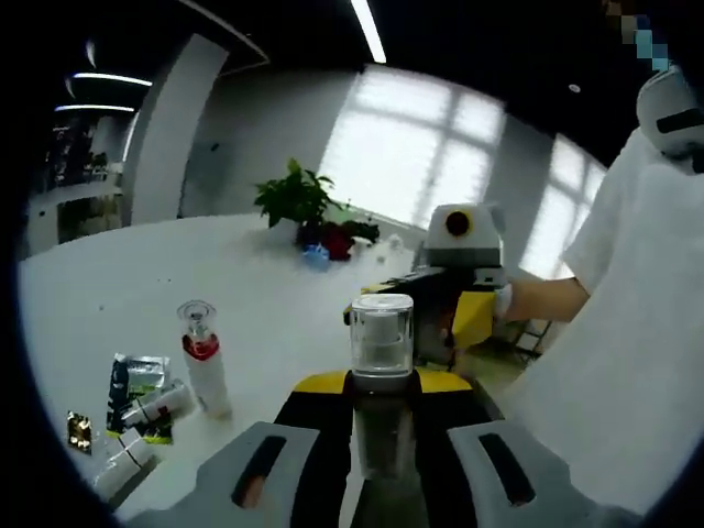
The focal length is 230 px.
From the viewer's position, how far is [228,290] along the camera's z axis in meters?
0.509

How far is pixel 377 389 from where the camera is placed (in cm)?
9.6

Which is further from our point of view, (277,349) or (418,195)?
(418,195)

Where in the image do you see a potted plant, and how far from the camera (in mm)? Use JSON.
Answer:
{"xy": [295, 198], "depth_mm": 935}

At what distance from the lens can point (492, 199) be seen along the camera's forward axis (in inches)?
77.79

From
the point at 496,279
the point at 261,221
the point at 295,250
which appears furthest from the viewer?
the point at 261,221

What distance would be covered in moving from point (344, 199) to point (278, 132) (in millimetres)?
1158

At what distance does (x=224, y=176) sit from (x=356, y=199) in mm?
1782

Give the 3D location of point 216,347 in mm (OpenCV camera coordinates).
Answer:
(-170, 81, 199)

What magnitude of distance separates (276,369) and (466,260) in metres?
0.344

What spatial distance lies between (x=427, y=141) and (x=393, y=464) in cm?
238.8

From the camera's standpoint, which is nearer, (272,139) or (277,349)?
(277,349)

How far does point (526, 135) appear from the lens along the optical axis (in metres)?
1.719

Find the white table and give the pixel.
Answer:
[121, 274]

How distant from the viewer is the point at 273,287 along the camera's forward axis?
61.4 cm

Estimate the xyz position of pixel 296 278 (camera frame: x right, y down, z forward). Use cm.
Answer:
(-24.9, 2.4, 72.1)

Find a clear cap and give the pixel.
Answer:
[382, 330]

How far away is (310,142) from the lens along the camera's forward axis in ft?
7.001

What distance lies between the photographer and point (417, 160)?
204.8cm

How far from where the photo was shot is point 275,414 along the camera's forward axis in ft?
0.876
